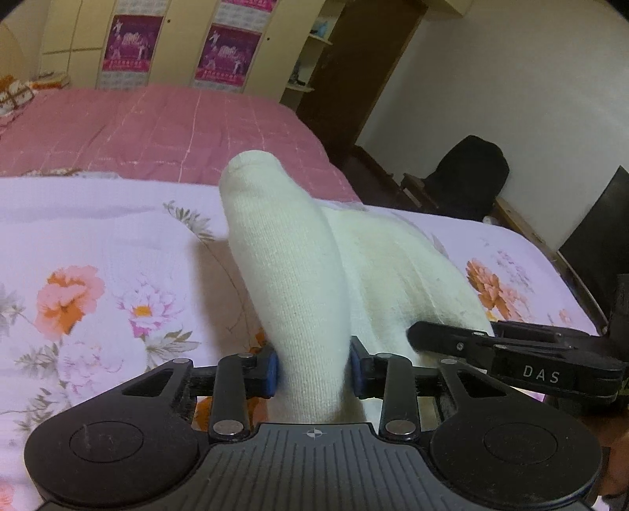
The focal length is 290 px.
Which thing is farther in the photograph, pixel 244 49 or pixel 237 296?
pixel 244 49

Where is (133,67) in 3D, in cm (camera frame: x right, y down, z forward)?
(-119.2, -137.3, 129.5)

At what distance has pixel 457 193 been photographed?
1725 millimetres

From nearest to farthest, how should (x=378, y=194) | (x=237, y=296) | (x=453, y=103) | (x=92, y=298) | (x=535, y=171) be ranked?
(x=92, y=298)
(x=237, y=296)
(x=535, y=171)
(x=453, y=103)
(x=378, y=194)

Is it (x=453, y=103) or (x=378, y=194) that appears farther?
(x=378, y=194)

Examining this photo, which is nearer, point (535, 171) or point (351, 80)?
point (535, 171)

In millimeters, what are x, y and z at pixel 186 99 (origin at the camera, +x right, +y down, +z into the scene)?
(-641, -881, 1183)

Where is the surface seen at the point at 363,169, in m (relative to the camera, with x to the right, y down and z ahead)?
(0.506, -1.075, 2.844)

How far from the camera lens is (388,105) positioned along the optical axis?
2.465 m

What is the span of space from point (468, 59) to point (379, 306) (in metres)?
2.547

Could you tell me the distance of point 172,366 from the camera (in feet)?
0.285

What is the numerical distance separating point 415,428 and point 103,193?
376 millimetres

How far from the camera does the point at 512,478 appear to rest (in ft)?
0.123

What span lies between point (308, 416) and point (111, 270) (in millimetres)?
222

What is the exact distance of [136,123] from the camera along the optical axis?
2.778ft

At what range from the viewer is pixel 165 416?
6.1cm

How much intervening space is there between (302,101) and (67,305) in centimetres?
274.5

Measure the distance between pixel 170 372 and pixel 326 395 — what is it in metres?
0.062

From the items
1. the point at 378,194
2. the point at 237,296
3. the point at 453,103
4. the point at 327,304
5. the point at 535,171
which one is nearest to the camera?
the point at 327,304

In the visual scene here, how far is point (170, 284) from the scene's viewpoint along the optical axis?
0.240 m

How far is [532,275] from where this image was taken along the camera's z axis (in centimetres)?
53.7

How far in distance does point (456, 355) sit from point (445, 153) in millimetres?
2283

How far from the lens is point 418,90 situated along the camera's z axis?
211.9 centimetres
